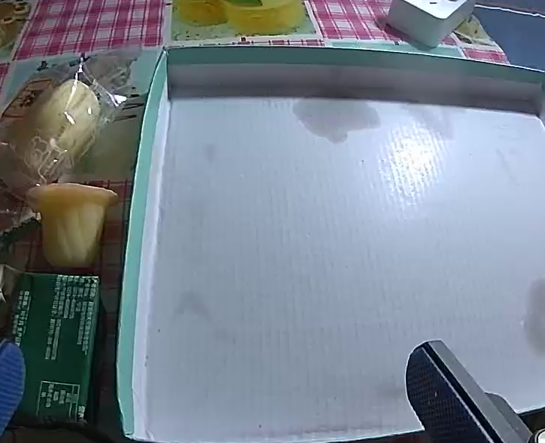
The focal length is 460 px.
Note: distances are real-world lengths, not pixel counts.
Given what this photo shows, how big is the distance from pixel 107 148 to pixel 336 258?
0.153 metres

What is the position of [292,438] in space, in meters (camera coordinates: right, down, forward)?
(0.011, 0.096, 0.190)

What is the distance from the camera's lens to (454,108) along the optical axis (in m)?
0.311

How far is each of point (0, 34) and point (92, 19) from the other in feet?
0.285

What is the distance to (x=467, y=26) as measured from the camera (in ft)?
1.251

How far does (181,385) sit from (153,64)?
0.227 meters

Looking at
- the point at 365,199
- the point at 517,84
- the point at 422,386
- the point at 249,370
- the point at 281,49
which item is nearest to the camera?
the point at 422,386

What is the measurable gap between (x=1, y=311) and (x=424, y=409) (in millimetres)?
191

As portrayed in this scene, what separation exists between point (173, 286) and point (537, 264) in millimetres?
212

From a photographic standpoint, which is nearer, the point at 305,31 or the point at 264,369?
the point at 264,369

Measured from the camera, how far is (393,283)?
235 millimetres

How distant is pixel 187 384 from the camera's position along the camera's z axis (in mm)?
199

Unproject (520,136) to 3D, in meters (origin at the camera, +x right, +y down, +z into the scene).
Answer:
(0.185, -0.060, 0.303)

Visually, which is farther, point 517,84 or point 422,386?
point 517,84

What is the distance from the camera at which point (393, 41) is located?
13.78 inches

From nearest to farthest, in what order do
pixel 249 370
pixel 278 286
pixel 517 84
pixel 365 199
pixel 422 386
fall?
pixel 422 386 → pixel 249 370 → pixel 278 286 → pixel 365 199 → pixel 517 84

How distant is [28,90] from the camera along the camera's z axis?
0.756 feet

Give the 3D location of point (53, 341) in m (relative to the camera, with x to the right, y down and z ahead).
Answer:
(-0.094, 0.053, 0.180)

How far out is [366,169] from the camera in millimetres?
273

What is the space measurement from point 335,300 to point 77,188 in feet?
0.451

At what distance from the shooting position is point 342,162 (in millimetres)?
275

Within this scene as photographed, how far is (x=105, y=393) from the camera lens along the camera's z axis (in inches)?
7.58

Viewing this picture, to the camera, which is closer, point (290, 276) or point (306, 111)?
point (290, 276)
